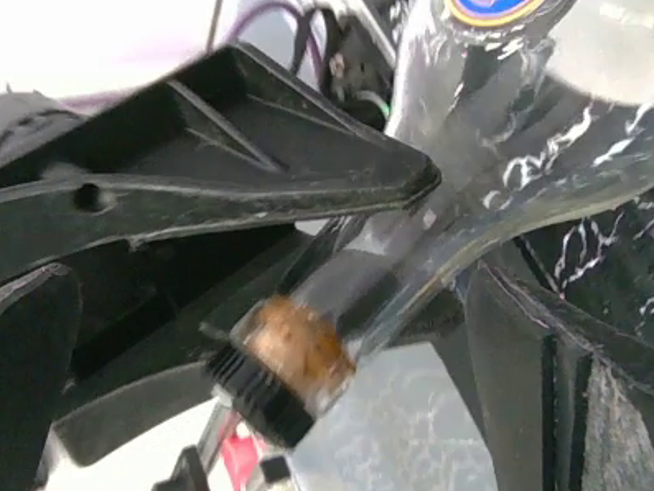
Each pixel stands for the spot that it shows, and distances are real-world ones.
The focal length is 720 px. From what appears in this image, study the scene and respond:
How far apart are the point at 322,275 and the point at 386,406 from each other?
0.443 meters

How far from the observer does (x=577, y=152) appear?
6.80 inches

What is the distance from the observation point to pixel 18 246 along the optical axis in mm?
172

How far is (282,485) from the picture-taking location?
82.7 centimetres

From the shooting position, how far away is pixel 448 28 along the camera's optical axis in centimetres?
18.6

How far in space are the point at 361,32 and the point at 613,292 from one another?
0.261m

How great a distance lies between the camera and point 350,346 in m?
0.163

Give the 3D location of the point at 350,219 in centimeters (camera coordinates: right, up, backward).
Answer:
(0.6, 0.7, -18.3)

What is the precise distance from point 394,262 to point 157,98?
80mm

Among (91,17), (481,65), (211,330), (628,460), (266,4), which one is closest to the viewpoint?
(628,460)

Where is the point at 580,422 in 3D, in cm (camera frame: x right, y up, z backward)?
(3.2, -2.2, -9.3)

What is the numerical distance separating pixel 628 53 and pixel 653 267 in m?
0.191

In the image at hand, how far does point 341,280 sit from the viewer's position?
16.7 cm

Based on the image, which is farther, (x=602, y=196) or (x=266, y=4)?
(x=266, y=4)

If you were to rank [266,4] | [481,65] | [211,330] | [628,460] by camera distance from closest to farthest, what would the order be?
1. [628,460]
2. [481,65]
3. [211,330]
4. [266,4]

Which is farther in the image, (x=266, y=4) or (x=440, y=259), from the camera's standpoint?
(x=266, y=4)

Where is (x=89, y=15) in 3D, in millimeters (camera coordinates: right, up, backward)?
(-237, 229, -692)

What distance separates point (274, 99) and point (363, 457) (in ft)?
1.667

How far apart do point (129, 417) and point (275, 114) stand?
0.313ft

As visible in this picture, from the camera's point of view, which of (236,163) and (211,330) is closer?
(236,163)

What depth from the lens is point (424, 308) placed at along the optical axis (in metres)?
0.180

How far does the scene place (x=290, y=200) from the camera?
0.540ft

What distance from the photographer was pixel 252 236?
23.1 cm
